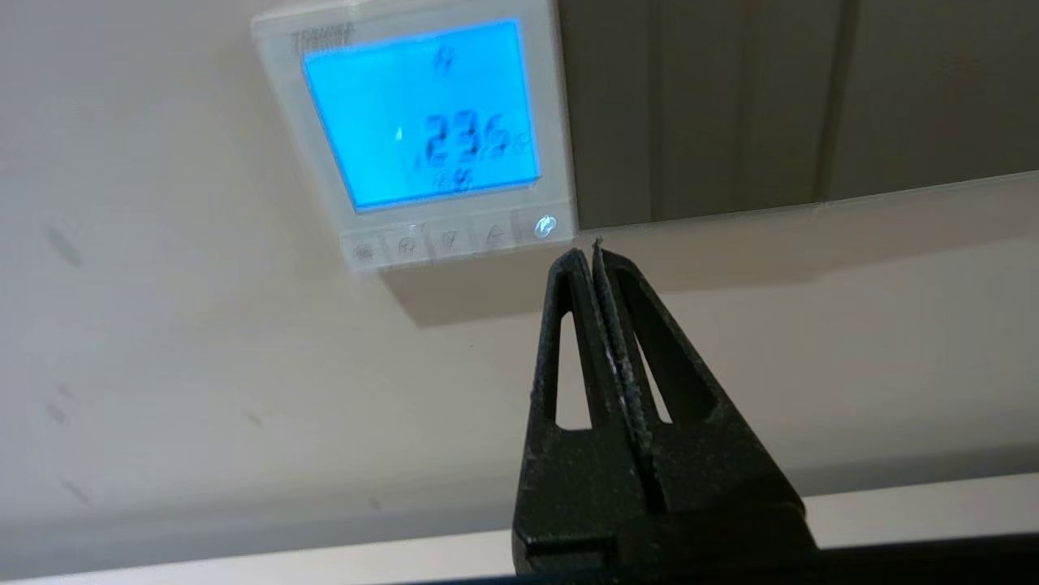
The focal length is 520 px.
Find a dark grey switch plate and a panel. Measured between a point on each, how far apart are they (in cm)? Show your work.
Dark grey switch plate: pixel (731, 105), depth ≈ 16.5 cm
Panel: pixel (419, 123), depth ≈ 16.1 cm
Gap in the image plane ≈ 9.8 cm
Depth gap = 16.5 − 16.1 = 0.4 cm
Distance = √(gap in the image plane² + depth gap²) = √(9.8² + 0.4²) = 9.8 cm
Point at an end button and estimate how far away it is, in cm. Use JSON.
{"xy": [545, 226], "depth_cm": 18.2}
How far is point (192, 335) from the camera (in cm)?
23.0
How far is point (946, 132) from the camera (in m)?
0.17
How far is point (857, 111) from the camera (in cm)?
16.7
